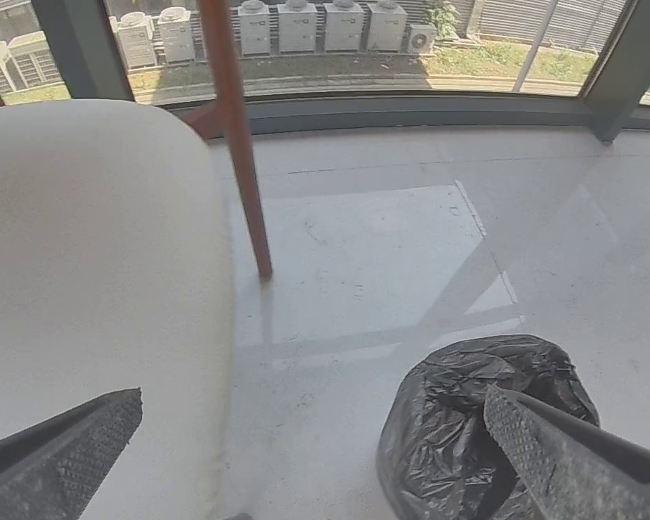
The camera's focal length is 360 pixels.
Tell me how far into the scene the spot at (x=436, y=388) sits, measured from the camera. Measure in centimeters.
36.1 cm
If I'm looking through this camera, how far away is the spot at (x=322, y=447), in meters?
0.540 m
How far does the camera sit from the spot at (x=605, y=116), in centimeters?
96.4 cm
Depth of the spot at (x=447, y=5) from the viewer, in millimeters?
721 mm
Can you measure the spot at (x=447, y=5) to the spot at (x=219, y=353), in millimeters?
906 mm
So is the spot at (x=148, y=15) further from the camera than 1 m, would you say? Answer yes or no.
no
